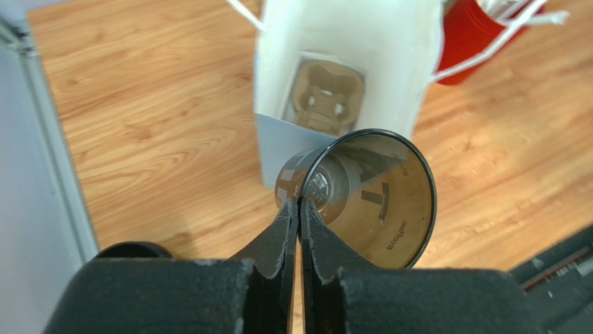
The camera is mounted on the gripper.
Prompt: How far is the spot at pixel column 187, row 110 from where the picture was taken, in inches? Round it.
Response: Depth: 19 inches.

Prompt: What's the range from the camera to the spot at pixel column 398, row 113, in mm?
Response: Approximately 266 millimeters.

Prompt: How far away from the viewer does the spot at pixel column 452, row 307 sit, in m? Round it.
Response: Its depth is about 0.03 meters.

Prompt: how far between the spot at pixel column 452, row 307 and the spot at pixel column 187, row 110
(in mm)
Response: Somewhere around 506 millimeters.

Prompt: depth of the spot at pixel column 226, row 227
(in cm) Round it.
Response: The spot at pixel column 226, row 227 sits about 45 centimeters away.

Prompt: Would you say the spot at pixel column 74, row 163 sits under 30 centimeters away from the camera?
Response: No.

